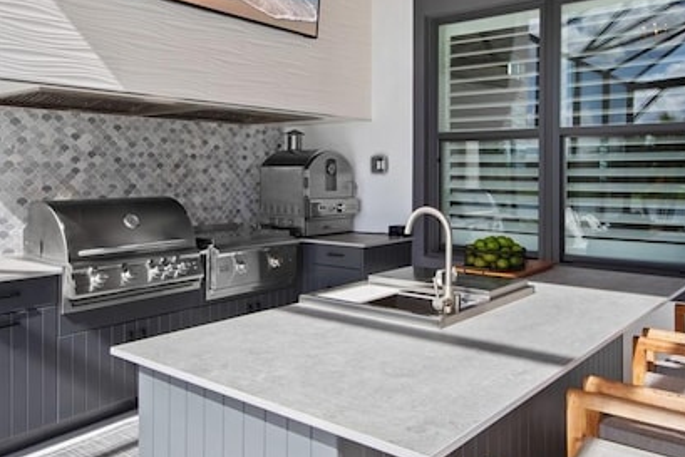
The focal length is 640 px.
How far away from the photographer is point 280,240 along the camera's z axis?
4.07m

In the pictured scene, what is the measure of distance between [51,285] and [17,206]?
675 mm

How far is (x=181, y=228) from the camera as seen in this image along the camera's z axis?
11.5 ft

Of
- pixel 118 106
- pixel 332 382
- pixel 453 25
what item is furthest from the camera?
pixel 453 25

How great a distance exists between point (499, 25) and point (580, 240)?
1417 millimetres

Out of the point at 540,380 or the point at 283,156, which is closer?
the point at 540,380

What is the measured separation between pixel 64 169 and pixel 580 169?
291 cm

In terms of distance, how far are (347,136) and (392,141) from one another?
1.37ft

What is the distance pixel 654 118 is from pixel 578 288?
1417 mm

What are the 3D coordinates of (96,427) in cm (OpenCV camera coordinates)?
(-120, 97, 320)

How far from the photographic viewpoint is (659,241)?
3.47m

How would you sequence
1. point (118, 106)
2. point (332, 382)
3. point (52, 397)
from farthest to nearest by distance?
point (118, 106) → point (52, 397) → point (332, 382)

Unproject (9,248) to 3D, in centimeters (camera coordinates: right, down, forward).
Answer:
(-172, 10, 335)

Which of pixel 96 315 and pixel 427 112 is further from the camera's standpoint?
pixel 427 112

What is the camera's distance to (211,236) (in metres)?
3.98

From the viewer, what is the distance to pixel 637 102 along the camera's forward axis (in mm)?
3477

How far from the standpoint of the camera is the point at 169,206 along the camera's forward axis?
3514mm

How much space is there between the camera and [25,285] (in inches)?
112

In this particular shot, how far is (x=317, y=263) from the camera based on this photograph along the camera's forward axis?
4153 mm

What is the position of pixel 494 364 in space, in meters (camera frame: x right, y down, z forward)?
(0.36, 0.32, 1.54)

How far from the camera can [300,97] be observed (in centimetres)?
398

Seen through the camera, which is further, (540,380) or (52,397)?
(52,397)

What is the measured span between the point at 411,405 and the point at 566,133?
9.32 ft
